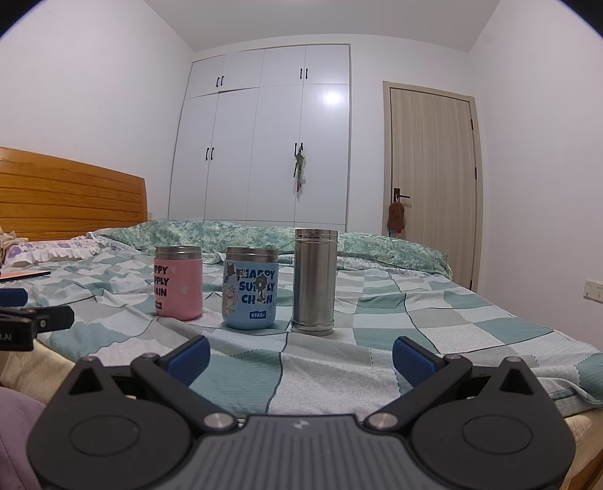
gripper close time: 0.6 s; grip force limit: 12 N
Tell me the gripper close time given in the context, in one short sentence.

The gripper close time is 0.6 s.

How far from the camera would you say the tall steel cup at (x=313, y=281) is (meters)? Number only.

0.38

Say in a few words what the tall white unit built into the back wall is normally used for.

Storing clothes and belongings

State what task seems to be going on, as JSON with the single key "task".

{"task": "reaching toward cups on a bed with a gripper"}

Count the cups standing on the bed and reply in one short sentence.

There are three cups on the bed.

